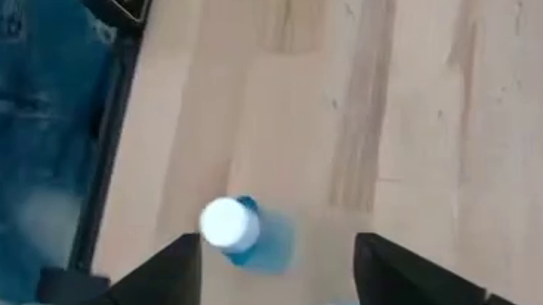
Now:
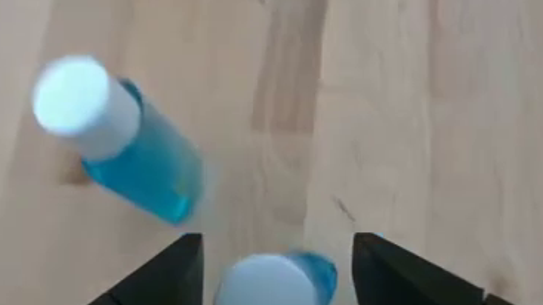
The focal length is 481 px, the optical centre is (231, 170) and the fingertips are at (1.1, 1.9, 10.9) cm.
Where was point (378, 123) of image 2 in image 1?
[420, 206]
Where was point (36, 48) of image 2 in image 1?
[171, 136]
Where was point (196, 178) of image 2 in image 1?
[289, 244]
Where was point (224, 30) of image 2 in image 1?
[307, 128]
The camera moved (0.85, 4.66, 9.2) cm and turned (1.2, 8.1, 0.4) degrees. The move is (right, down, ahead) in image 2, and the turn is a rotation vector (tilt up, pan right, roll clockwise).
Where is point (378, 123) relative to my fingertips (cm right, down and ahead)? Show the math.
Match in image 1: (420, 206)
Lens distortion: small
With the camera's turn undone = (420, 206) rotated by (-1.2, -8.1, -0.4) degrees = (346, 213)
Disparity in y = 213 − 123 = 90 px
Pixels from centre = 213 − 170 = 43 px
Depth = (focal length × move down − pixels from centre × move ahead) ÷ disparity = (481 × 4.66 − 43 × 9.2) ÷ 90 = (2241.46 − 395.6) ÷ 90 = 1845.86 ÷ 90 = 20.5 cm
Right of the camera = (x − centre x) × depth ÷ focal length = (378 − 231) × 20.5 ÷ 481 = 6.3 cm
Down from the camera = (y − centre y) × depth ÷ focal length = (123 − 170) × 20.5 ÷ 481 = -2.0 cm
Offset = (right, down, depth) − fingertips = (6.3, -2.0, 20.5) − (1.1, 1.9, 10.9) = (5.2, -3.9, 9.6) cm
Between the fingers? no
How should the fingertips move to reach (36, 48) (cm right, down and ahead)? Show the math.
Match in image 1: (171, 136)
Lens distortion: small
With the camera's turn undone = (171, 136) rotated by (-1.2, -8.1, -0.4) degrees = (100, 146)
Disparity in y = 146 − 48 = 98 px
Pixels from centre = 146 − 170 = -24 px
Depth = (focal length × move down − pixels from centre × move ahead) ÷ disparity = (481 × 4.66 − (-24) × 9.2) ÷ 98 = (2241.46 − (-220.8)) ÷ 98 = 2462.26 ÷ 98 = 25.1 cm
Right of the camera = (x − centre x) × depth ÷ focal length = (36 − 231) × 25.1 ÷ 481 = -10.2 cm
Down from the camera = (y − centre y) × depth ÷ focal length = (48 − 170) × 25.1 ÷ 481 = -6.4 cm
Offset = (right, down, depth) − fingertips = (-10.2, -6.4, 25.1) − (1.1, 1.9, 10.9) = (-11.3, -8.3, 14.2) cm
Between the fingers? no
